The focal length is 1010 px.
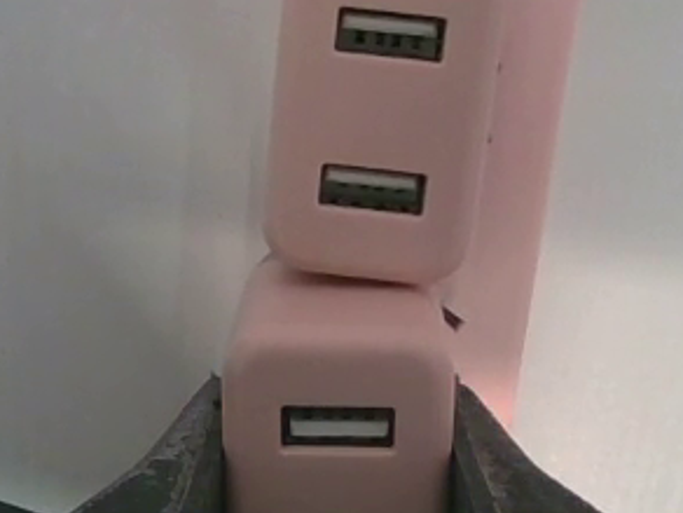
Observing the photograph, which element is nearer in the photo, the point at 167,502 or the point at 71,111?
the point at 167,502

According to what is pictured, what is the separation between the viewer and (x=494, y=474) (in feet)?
0.34

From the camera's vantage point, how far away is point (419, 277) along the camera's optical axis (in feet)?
0.41

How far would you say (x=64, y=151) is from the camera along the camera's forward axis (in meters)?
0.19

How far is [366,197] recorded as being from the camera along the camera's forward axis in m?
0.12

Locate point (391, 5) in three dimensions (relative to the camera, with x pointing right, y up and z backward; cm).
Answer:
(0.6, 2.9, -11.9)

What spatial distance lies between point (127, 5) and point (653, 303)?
116mm

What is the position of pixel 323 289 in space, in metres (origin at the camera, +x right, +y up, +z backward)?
(-0.002, -0.004, -0.125)

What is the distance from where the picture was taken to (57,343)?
0.666 feet

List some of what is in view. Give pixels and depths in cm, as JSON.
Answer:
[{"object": "pink USB charger plug", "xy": [337, 507], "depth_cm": 11.4}]

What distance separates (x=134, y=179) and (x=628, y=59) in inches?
3.77

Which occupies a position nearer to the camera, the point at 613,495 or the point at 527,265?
the point at 527,265

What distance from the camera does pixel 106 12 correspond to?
18.8 centimetres

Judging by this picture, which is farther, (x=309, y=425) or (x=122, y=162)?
(x=122, y=162)

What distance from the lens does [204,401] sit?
131 millimetres

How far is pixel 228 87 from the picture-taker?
0.626 feet

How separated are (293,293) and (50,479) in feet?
0.36

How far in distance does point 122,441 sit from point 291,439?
0.10 m
